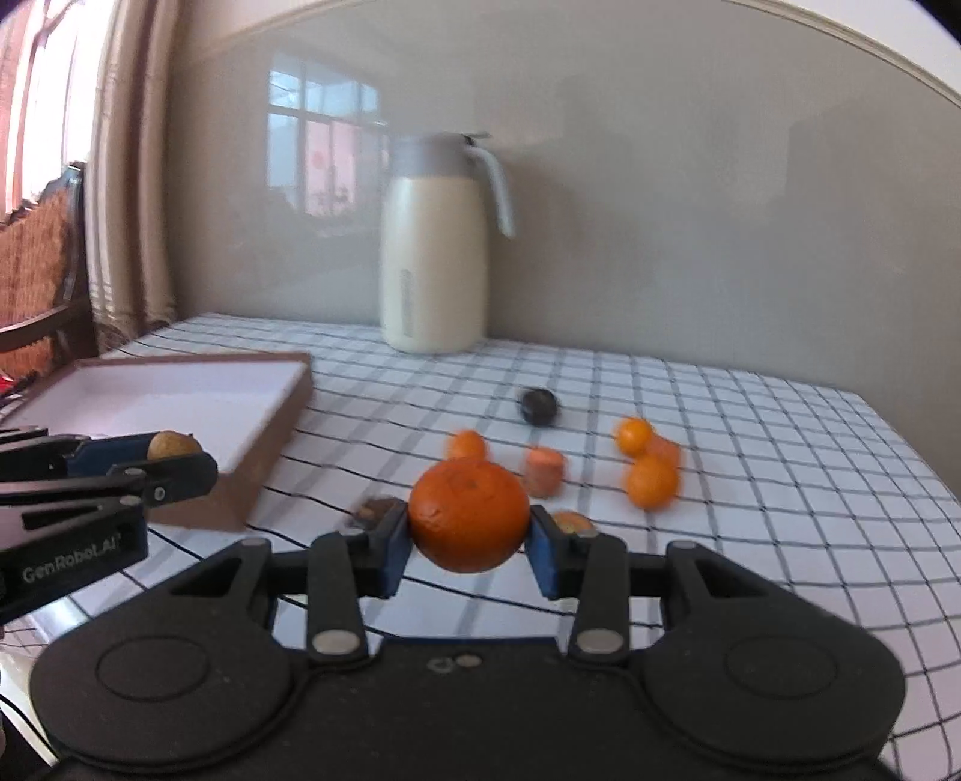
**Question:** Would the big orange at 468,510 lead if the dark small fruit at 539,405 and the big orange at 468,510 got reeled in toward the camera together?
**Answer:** yes

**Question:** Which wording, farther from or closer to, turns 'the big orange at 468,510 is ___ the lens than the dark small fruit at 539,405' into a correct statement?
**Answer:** closer to

